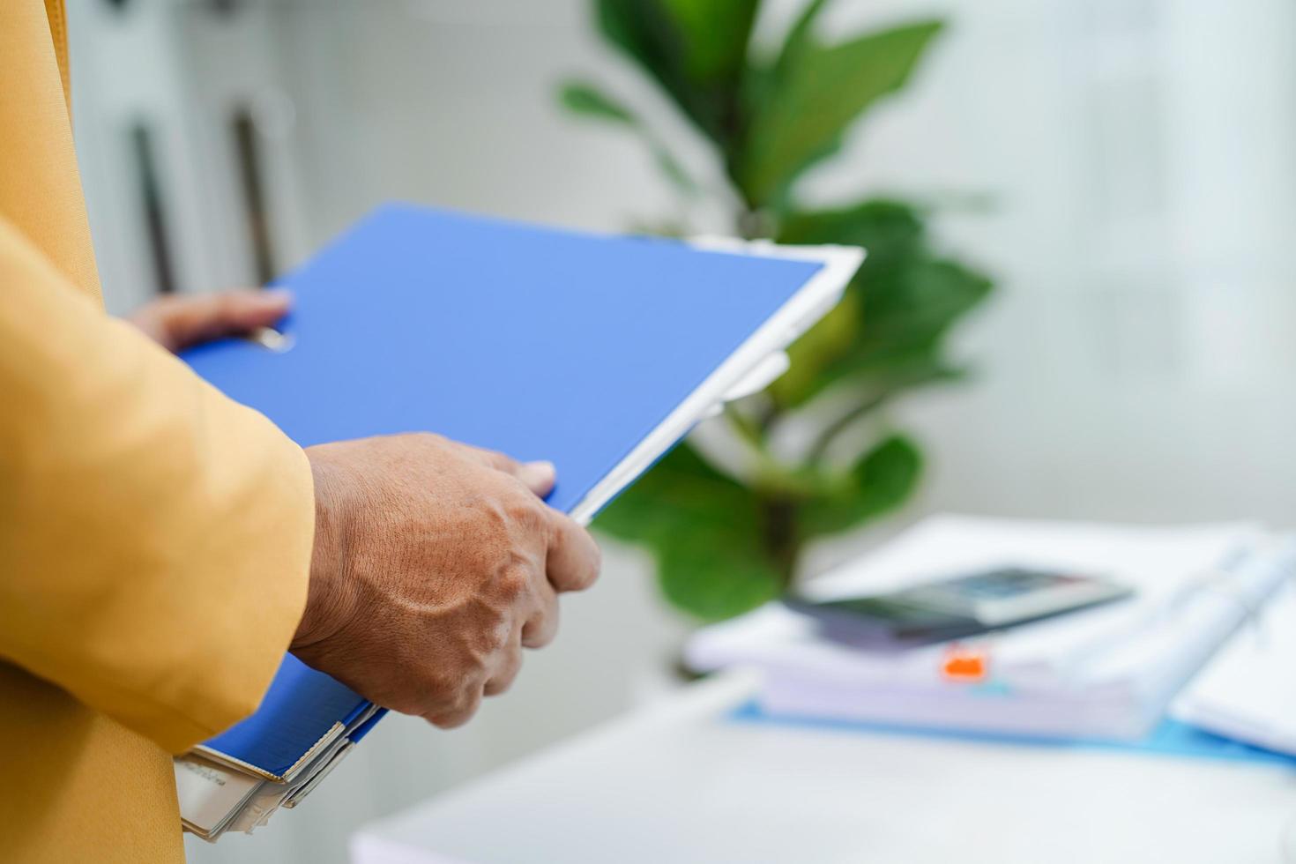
<question>Estimate the distance from the camera to pixel (1070, 655). Tell me briefly.</question>
<answer>About 68.5 cm from the camera.</answer>
<question>what depth is the notebook near (498, 386) at
Tell me briefly.</question>
<answer>I'd estimate 62.6 cm.</answer>
<question>quick q: pixel (442, 337) under 30 cm from the cam?</question>
<answer>no</answer>
<question>Calculate the distance from the notebook near (498, 386) to pixel (1057, 621). Tell me briefly.</question>
<answer>Approximately 25.4 cm.</answer>
<question>So which is further, pixel (42, 407) or pixel (1057, 621)? Tell me briefly.</question>
<answer>Pixel (1057, 621), it's more distant.</answer>
<question>Next, the distance between pixel (442, 337) and pixel (1070, 655). Tell me briefly.</question>
<answer>That's roughly 26.1 cm.</answer>
